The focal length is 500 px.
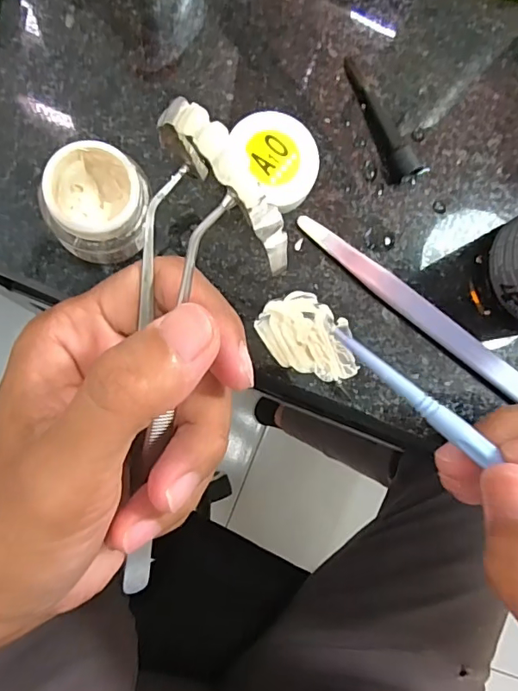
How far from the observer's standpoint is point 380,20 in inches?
7.54

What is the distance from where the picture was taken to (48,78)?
0.563 feet

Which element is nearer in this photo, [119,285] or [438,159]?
[119,285]

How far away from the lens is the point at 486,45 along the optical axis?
7.75 inches

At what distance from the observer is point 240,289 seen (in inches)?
6.89

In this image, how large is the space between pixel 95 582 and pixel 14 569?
0.052 metres

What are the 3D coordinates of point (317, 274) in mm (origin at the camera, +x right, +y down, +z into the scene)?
(21, -25, 179)

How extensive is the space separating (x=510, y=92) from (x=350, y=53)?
0.065 metres

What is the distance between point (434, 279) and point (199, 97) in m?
0.106

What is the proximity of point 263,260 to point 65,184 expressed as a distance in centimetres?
6.7

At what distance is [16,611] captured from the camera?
131 millimetres

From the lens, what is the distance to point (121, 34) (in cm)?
17.7

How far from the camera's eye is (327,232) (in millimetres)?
179

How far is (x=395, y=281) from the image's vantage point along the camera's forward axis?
179 millimetres

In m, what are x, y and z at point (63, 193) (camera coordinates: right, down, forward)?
(-0.058, -0.045, 0.152)

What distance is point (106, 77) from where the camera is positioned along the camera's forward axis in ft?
0.575

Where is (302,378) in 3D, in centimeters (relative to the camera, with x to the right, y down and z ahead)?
(1.5, 1.2, 17.5)

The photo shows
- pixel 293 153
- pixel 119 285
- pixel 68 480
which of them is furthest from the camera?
pixel 293 153

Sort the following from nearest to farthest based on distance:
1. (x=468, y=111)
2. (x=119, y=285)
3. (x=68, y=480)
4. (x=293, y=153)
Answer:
(x=68, y=480)
(x=119, y=285)
(x=293, y=153)
(x=468, y=111)

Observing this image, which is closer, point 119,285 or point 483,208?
point 119,285

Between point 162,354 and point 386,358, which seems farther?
point 386,358

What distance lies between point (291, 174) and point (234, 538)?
46.8cm
